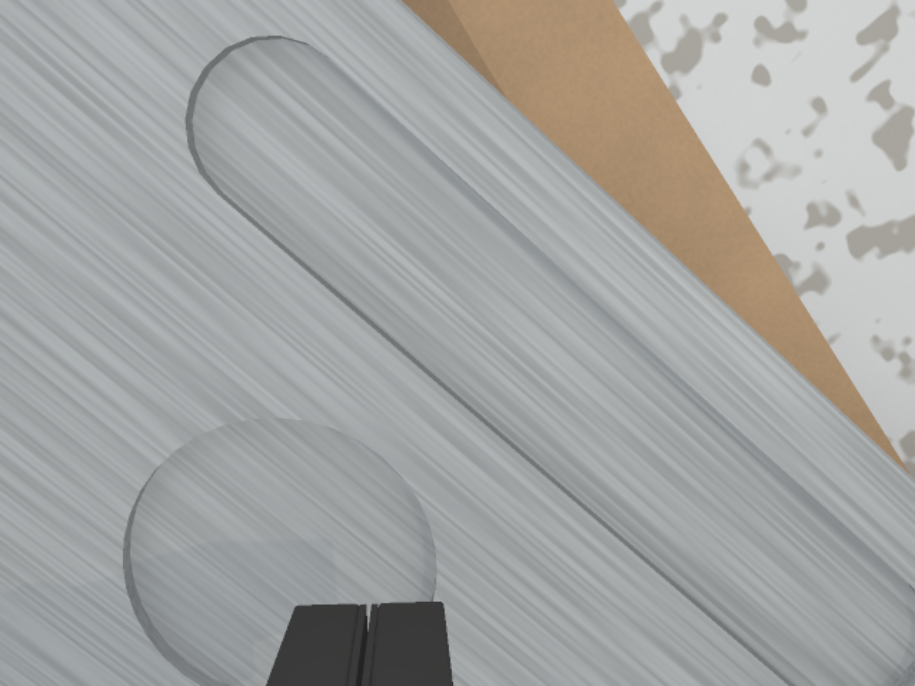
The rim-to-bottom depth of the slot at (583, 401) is 0.4 cm.
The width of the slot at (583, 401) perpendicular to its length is 2.6 cm.
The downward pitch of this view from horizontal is 78°.
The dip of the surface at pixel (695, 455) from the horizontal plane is 0°.
